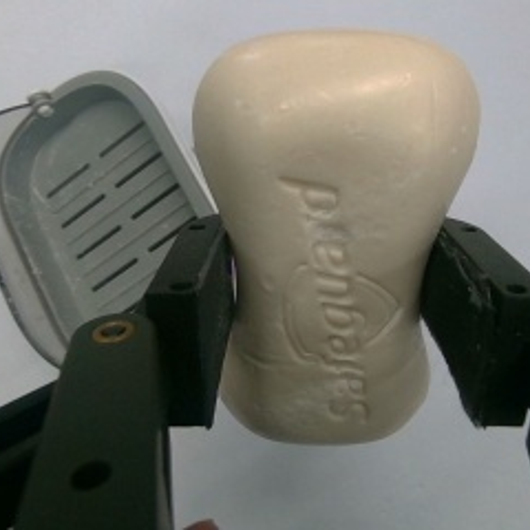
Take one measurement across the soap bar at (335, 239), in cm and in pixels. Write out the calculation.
Physical size ≈ 8.4 cm
Endpoints: (335, 32), (335, 442)
Apparent size = 442 − 32 = 410 px
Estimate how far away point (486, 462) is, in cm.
21.3
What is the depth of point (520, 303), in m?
0.07
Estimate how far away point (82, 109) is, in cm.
20.7
